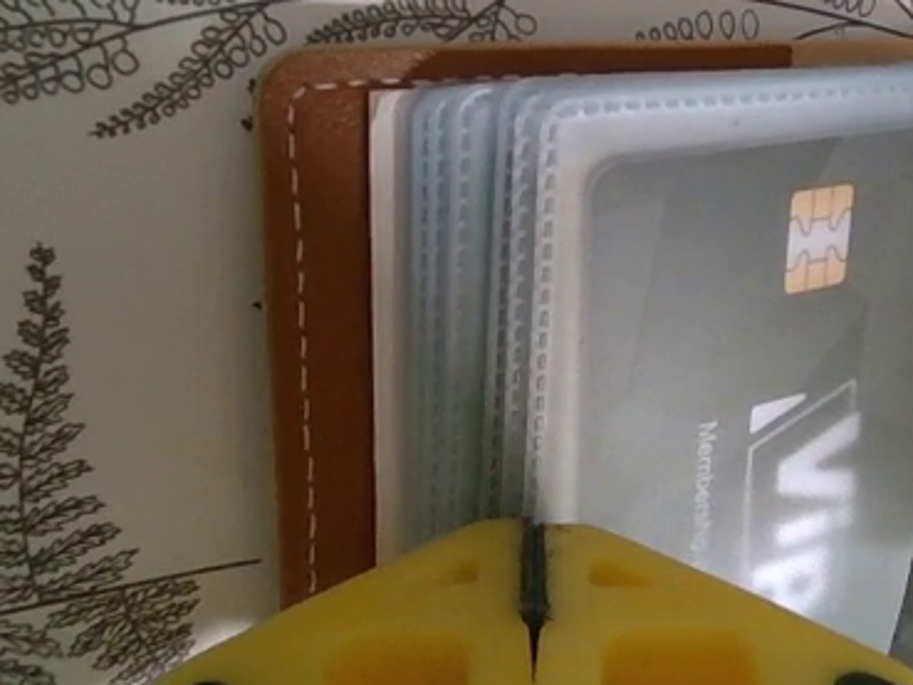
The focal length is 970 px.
1. The gripper should point straight at the sleeves near (458, 295). How far must it move in each in-plane direction? (Unit: m)
Left by 0.01m / up by 0.03m
